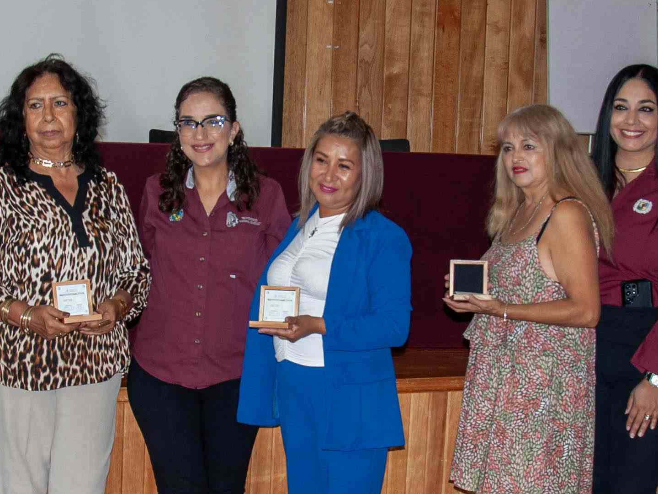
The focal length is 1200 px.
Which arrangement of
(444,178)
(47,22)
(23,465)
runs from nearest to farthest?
(23,465) → (444,178) → (47,22)

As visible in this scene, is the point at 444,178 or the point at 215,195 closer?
the point at 215,195

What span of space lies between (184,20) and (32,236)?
159 inches

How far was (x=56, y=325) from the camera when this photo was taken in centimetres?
285

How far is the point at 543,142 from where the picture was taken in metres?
3.18

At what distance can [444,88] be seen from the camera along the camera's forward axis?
7286mm

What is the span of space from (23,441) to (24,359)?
22cm

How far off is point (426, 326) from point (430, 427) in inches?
40.8

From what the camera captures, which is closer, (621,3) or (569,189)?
(569,189)

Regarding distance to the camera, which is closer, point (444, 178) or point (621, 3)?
point (444, 178)

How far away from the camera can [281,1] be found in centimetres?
695

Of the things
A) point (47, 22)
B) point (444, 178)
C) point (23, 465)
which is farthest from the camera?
point (47, 22)

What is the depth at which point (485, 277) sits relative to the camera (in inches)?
124

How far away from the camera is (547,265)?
317cm

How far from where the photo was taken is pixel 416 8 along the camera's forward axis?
23.6ft

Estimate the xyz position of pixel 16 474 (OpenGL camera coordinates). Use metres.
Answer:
(-0.80, -0.59, -3.01)

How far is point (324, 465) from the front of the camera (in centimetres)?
316

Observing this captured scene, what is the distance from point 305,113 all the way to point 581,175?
398cm

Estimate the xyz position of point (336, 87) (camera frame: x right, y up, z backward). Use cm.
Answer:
(3, 92, -709)

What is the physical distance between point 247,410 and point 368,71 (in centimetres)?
430

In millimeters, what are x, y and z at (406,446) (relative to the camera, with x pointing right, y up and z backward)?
(240, -632, -3866)

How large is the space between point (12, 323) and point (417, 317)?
228 centimetres

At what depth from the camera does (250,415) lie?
10.2ft
